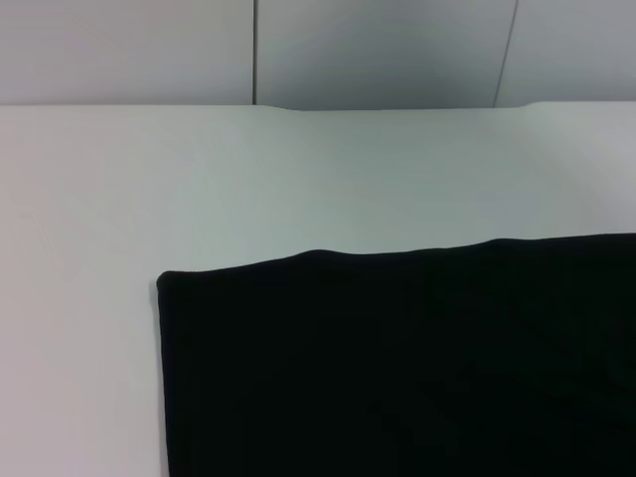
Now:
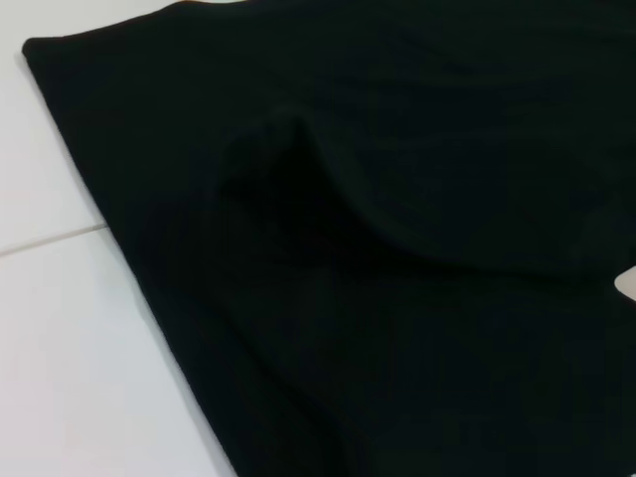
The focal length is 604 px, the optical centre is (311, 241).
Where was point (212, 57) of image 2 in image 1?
[334, 317]
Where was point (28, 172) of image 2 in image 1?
[119, 437]
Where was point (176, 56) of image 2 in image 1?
[299, 310]
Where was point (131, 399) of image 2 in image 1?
out of view
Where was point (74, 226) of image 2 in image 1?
out of view
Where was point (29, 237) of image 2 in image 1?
out of view
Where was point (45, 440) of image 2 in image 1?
out of view
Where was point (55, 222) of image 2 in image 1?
out of view
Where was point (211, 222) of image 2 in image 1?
out of view
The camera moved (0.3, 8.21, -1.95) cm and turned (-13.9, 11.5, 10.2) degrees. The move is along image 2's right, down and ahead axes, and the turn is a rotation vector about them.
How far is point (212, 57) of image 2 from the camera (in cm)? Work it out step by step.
Same point in image 1: (334, 317)
Lens distortion: small
Without the rotation = (334, 317) rotated by (13.9, -11.5, -10.2) degrees = (212, 176)
Shift in y = 176 − 57 = 119 px
Pixels from centre = 176 − 241 = -65 px
Depth = (focal length × move down − pixels from centre × move ahead) ÷ shift = (604 × 8.21 − (-65) × (-1.95)) ÷ 119 = (4958.84 − 126.75) ÷ 119 = 4832.09 ÷ 119 = 40.6 cm
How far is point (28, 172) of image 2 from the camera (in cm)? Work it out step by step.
Same point in image 1: (119, 437)
Lens distortion: small
Without the rotation = (119, 437) rotated by (13.9, -11.5, -10.2) degrees = (17, 336)
Shift in y = 336 − 172 = 164 px
Pixels from centre = 336 − 241 = 95 px
Depth = (focal length × move down − pixels from centre × move ahead) ÷ shift = (604 × 8.21 − 95 × (-1.95)) ÷ 164 = (4958.84 − (-185.25)) ÷ 164 = 5144.09 ÷ 164 = 31.4 cm
